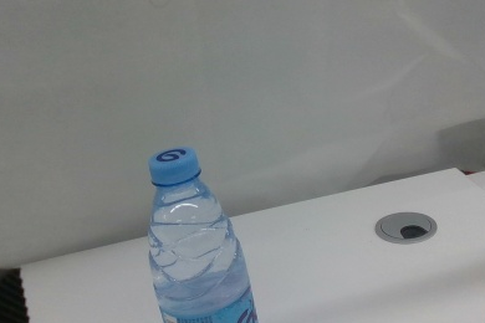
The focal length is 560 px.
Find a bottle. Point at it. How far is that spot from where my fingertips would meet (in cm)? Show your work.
Where the fingertips would meet: pixel (268, 308), depth ≈ 11.9 cm
Bottle: pixel (197, 260), depth ≈ 37.2 cm
Forward = object depth - fingertip depth = 37.2 - 11.9 = 25.3 cm
Right of the fingertips ≈ -3.2 cm
Down from the fingertips ≈ 3.6 cm
Straight-line distance = sqrt(forward^2 + right^2 + down^2) = sqrt(25.3^2 + (-3.2)^2 + 3.6^2) = 25.8 cm
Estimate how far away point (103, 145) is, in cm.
60.7
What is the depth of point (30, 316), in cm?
52.5
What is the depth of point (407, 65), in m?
0.655
